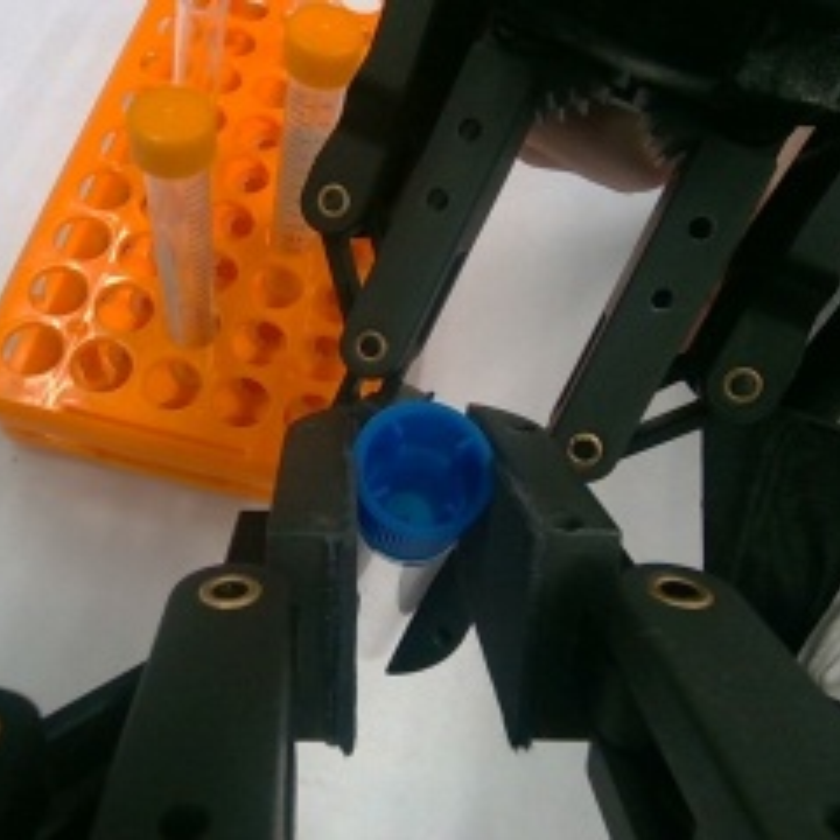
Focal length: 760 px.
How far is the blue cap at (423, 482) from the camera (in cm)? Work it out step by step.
Real span ≈ 1.7 cm
Edge pixels: (423, 404), (423, 558)
Span in pixels = 558 − 404 = 154 px
Distance = focal length × real span ÷ span in pixels = 760 × 1.7 ÷ 154 = 8.4 cm
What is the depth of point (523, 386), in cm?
31.1
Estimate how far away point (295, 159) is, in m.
0.23
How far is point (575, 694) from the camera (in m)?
0.08
